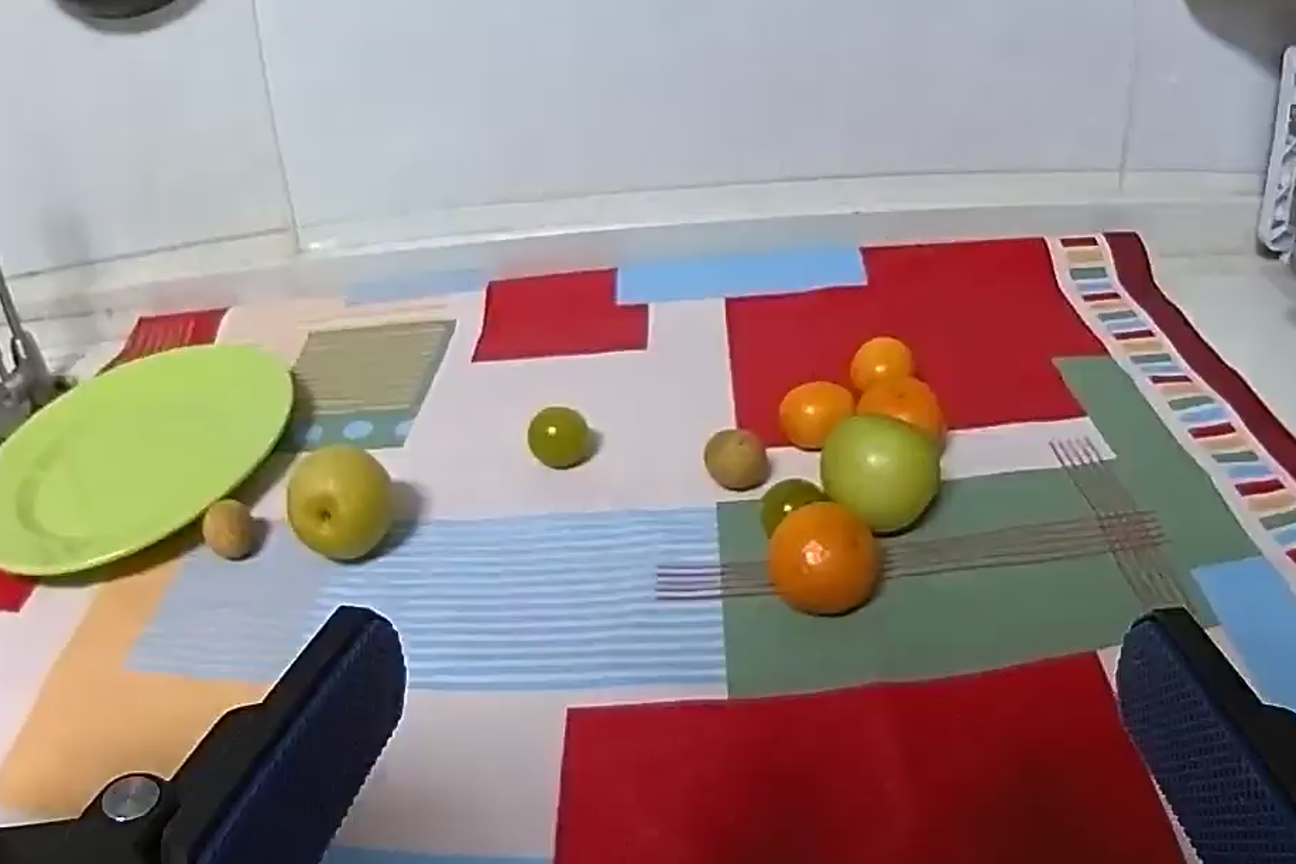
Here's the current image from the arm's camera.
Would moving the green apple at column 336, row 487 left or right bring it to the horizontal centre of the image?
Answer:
right
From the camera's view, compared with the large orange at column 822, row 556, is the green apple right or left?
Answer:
left
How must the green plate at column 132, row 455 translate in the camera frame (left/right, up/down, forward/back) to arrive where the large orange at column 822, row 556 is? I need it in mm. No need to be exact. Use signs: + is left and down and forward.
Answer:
[-384, +14, -99]
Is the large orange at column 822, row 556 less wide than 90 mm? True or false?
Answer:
true
